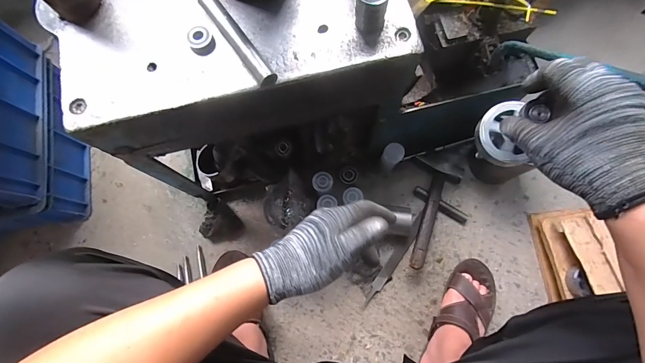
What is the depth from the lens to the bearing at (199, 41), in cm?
41.3
